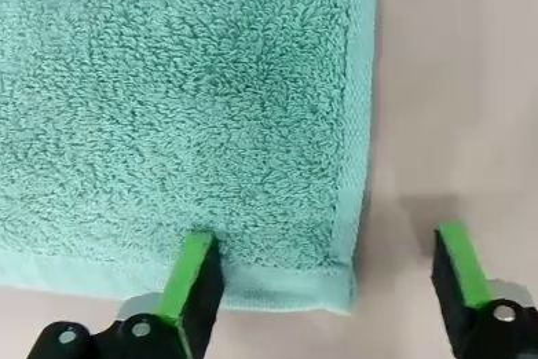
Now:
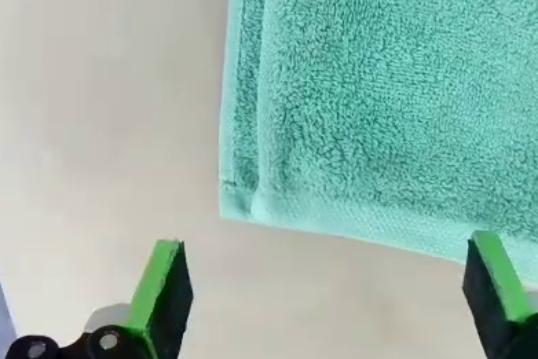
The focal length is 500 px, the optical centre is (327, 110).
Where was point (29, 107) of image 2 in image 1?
out of view
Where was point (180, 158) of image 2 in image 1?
out of view
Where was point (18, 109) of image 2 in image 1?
out of view
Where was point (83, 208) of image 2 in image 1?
out of view
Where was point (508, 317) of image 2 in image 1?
on the gripper
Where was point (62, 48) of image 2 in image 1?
out of view
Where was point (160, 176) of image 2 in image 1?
out of view
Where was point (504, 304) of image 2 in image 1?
on the gripper
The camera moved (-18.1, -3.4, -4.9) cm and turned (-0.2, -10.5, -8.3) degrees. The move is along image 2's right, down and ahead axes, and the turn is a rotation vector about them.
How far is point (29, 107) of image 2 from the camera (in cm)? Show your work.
In image 1: out of view, so can't triangulate
Depth by eye ~ 23.9 cm
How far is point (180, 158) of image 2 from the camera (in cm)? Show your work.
In image 1: out of view, so can't triangulate
Depth by eye ~ 23.0 cm
